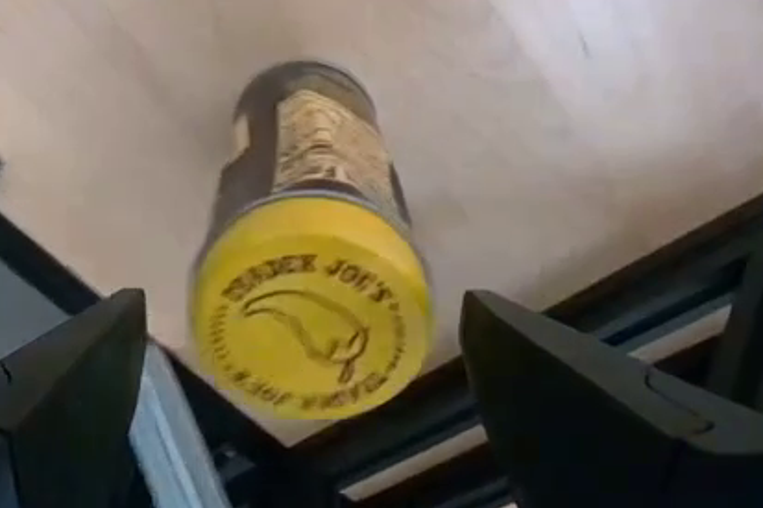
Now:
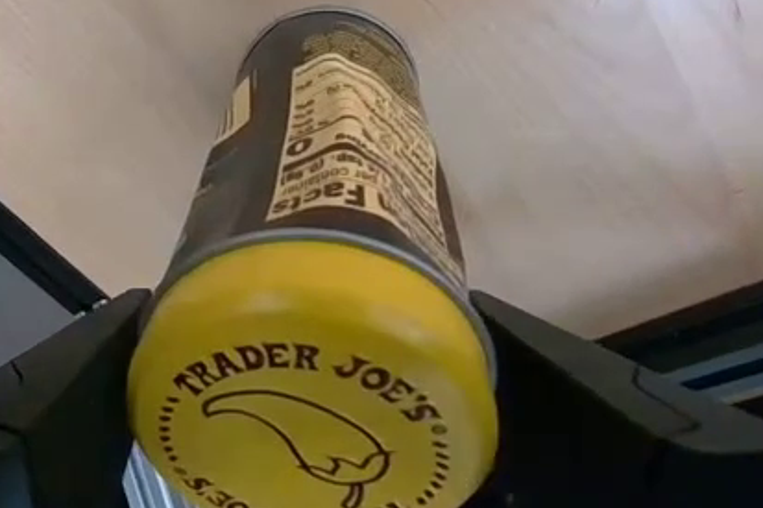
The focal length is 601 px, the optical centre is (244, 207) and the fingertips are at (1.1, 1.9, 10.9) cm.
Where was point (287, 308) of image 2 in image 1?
[294, 233]
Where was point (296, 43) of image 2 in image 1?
[278, 86]
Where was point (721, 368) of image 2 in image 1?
[625, 326]
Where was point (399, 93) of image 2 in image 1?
[356, 113]
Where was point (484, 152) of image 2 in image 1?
[426, 169]
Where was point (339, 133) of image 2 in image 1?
[315, 139]
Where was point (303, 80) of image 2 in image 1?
[287, 109]
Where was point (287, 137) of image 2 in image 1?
[279, 147]
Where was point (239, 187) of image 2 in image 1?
[249, 180]
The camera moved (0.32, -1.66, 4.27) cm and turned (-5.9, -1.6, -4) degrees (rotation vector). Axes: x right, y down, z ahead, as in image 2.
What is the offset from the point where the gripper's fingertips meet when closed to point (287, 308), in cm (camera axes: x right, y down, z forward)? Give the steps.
In image 1: (294, 233)
Lens distortion: small
Corrected for the turn = (294, 233) rotated by (5.9, 1.6, 4) degrees = (311, 175)
Disparity in y = 175 − 308 = -133 px
Pixels from centre = 175 − 207 = -32 px
Depth = (focal length × move down − pixels from centre × move ahead) ÷ disparity = (601 × (-1.66) − (-32) × 4.27) ÷ (-133) = (-997.66 − (-136.64)) ÷ (-133) = -861.02 ÷ (-133) = 6.5 cm
Right of the camera = (x − centre x) × depth ÷ focal length = (287 − 244) × 6.5 ÷ 601 = 0.5 cm
Down from the camera = (y − centre y) × depth ÷ focal length = (308 − 207) × 6.5 ÷ 601 = 1.1 cm
Offset = (right, down, depth) − fingertips = (0.5, 1.1, 6.5) − (1.1, 1.9, 10.9) = (-0.6, -0.8, -4.4) cm
If I closed now, would that point be between the fingertips? no
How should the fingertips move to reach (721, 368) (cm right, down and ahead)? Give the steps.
In image 1: (625, 326)
Lens distortion: small
Corrected for the turn = (625, 326) rotated by (5.9, 1.6, 4) degrees = (635, 291)
Disparity in x = 635 − 721 = -86 px
Pixels from centre = 635 − 244 = 391 px
Depth = (focal length × move right − pixels from centre × move ahead) ÷ disparity = (601 × 0.32 − 391 × 4.27) ÷ (-86) = (192.32 − 1669.57) ÷ (-86) = -1477.25 ÷ (-86) = 17.2 cm
Right of the camera ≈ 13.8 cm
Down from the camera ≈ 4.7 cm
Offset = (right, down, depth) − fingertips = (13.8, 4.7, 17.2) − (1.1, 1.9, 10.9) = (12.7, 2.8, 6.3) cm
If I closed now, would that point be between the fingertips? no
